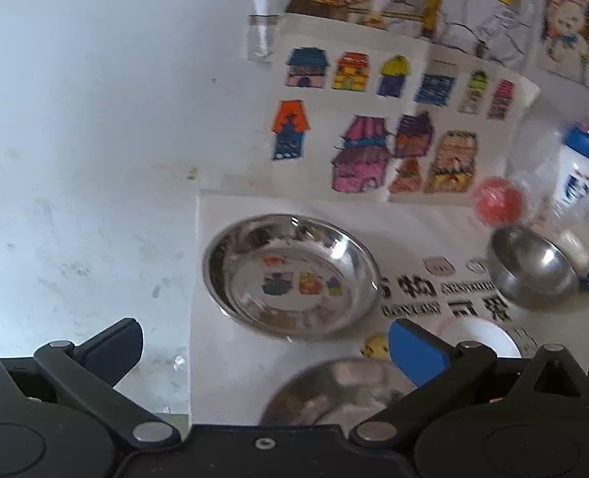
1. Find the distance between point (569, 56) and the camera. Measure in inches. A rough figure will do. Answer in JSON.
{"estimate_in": 16}
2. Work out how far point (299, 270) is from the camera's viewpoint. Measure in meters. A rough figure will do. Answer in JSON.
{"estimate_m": 0.38}
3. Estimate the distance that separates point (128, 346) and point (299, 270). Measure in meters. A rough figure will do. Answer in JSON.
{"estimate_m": 0.27}
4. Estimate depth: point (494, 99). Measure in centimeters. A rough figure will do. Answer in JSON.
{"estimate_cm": 45}
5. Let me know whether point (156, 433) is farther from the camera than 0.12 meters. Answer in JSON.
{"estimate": false}
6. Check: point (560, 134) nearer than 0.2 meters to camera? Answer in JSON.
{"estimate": false}
